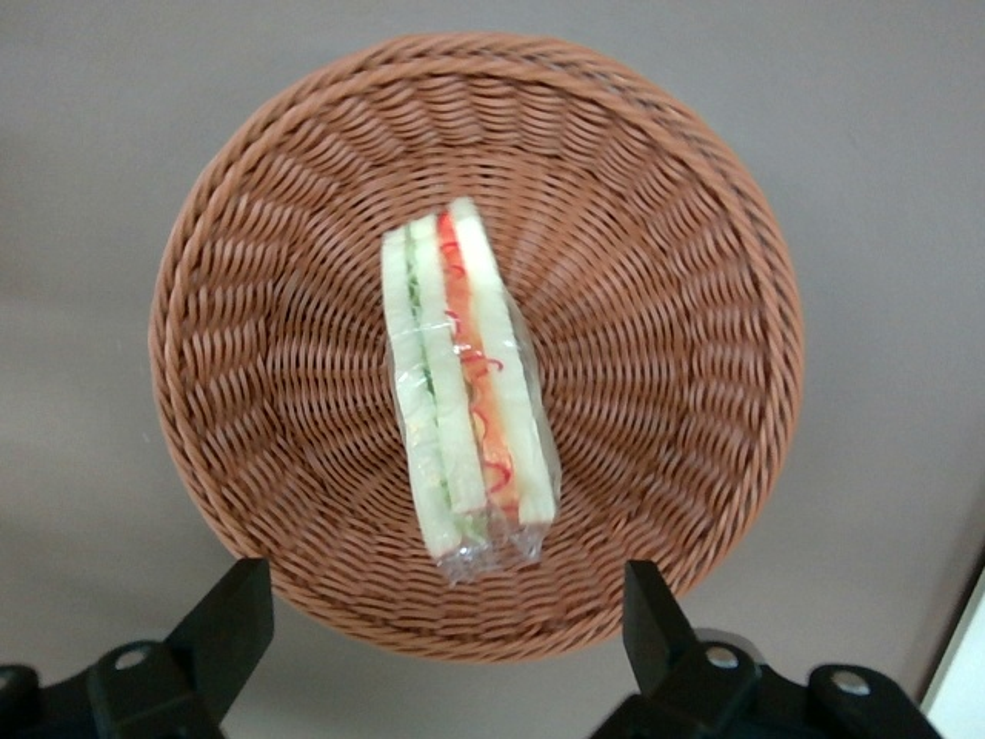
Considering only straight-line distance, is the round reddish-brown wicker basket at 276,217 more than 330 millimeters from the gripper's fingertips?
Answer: nope
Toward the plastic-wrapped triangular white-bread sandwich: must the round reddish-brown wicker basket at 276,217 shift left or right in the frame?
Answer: right
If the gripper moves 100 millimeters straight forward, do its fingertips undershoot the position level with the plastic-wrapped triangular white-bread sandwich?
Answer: nope
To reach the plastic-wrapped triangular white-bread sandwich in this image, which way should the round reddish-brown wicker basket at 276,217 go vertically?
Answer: down
